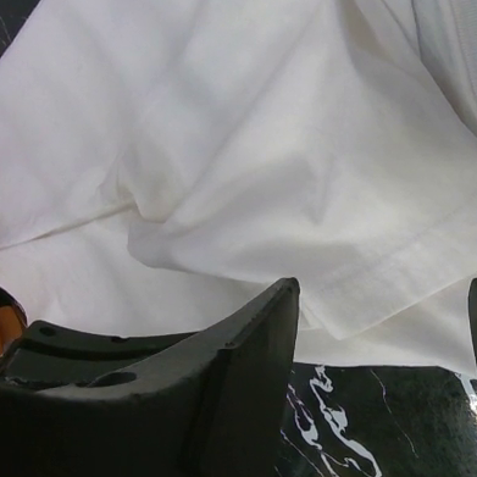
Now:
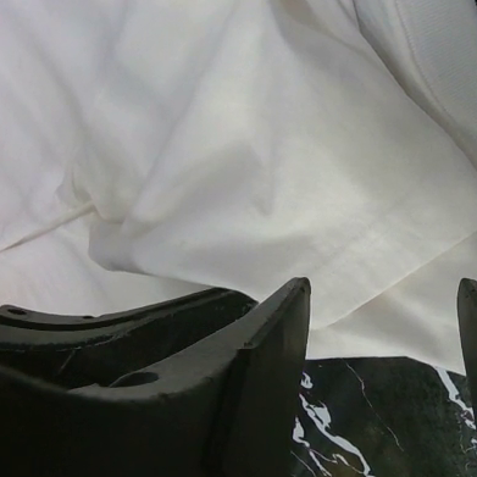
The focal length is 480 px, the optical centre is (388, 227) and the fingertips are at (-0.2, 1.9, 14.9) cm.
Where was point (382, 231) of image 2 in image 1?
[426, 243]
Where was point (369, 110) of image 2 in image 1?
[425, 133]
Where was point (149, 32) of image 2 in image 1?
[215, 47]
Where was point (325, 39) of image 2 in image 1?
[388, 67]
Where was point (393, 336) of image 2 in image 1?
[425, 346]
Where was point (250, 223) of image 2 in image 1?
[299, 229]
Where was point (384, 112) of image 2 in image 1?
[440, 137]
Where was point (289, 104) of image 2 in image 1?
[349, 123]
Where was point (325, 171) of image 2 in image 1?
[377, 186]
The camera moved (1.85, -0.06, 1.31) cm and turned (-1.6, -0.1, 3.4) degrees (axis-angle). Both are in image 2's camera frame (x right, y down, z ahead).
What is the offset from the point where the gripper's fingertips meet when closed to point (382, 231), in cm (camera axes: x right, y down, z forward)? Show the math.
In image 1: (426, 243)
Lens distortion: small
Corrected for the turn = (426, 243) rotated by (1.6, 0.1, -3.4) degrees = (427, 227)
Disparity in x = 427 - 382 = 45 px
Pixels from centre = 427 - 388 = 39 px
Depth = (focal length · move right - pixels from centre · move ahead) / disparity = (480 · 1.85 - 39 · 1.31) / 45 = (888 - 51.09) / 45 = 836.91 / 45 = 18.6 cm
Right of the camera = (x - centre x) · depth / focal length = (382 - 388) · 18.6 / 480 = -0.2 cm
Down from the camera = (y - centre y) · depth / focal length = (231 - 227) · 18.6 / 480 = 0.2 cm
From the fingertips = (right, down, depth) - fingertips = (-0.2, 0.2, 18.6) - (-0.2, 1.9, 14.9) = (0.0, -1.7, 3.7) cm
Is that point where the fingertips would close? no
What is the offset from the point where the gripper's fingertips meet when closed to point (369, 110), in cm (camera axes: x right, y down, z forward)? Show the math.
In image 1: (425, 133)
Lens distortion: small
Corrected for the turn = (425, 133) rotated by (1.6, 0.1, -3.4) degrees = (420, 117)
Disparity in x = 420 - 369 = 51 px
Pixels from centre = 420 - 388 = 32 px
Depth = (focal length · move right - pixels from centre · move ahead) / disparity = (480 · 1.85 - 32 · 1.31) / 51 = (888 - 41.92) / 51 = 846.08 / 51 = 16.6 cm
Right of the camera = (x - centre x) · depth / focal length = (369 - 388) · 16.6 / 480 = -0.7 cm
Down from the camera = (y - centre y) · depth / focal length = (110 - 227) · 16.6 / 480 = -4.0 cm
From the fingertips = (right, down, depth) - fingertips = (-0.7, -4.0, 16.6) - (-0.2, 1.9, 14.9) = (-0.5, -5.9, 1.7) cm
Is that point where the fingertips would close? no
